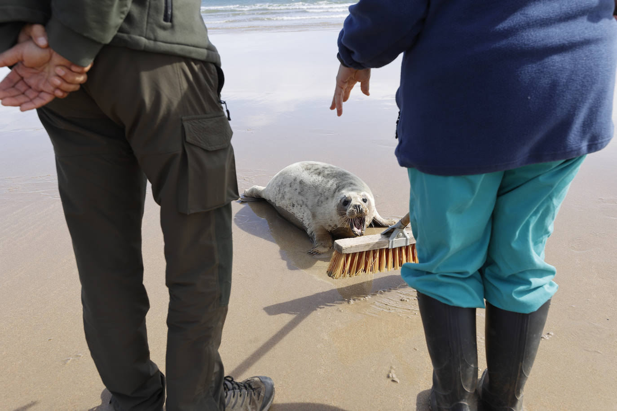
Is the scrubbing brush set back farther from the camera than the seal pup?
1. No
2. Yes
1
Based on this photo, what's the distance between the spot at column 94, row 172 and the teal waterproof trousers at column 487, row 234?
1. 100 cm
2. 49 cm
1
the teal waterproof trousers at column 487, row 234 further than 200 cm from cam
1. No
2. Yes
1
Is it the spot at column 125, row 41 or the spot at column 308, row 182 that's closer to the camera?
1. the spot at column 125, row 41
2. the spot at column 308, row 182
1
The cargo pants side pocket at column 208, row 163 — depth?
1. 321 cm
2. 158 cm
2
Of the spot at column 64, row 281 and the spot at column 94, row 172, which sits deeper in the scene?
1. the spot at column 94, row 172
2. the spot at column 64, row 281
2
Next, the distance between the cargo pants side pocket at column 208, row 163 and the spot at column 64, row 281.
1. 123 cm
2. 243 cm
1
